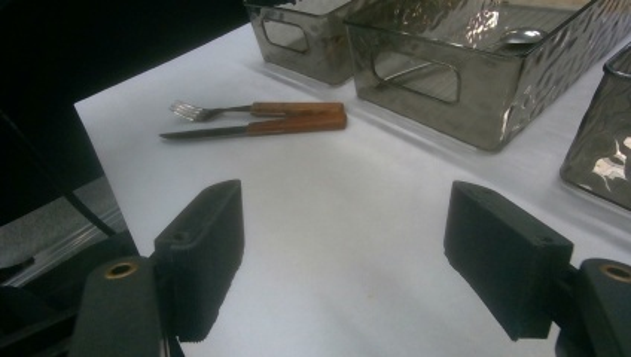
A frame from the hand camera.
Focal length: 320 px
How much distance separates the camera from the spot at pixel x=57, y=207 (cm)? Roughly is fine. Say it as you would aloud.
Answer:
One hundred thirty-five centimetres
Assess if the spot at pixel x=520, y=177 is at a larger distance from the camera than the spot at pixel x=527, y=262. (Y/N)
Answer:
Y
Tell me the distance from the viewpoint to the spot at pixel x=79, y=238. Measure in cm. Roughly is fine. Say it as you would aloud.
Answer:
One hundred twenty-two centimetres
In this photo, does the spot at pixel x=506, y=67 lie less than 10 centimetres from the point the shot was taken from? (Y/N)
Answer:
N
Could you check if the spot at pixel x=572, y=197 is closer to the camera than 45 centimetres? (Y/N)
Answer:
Y
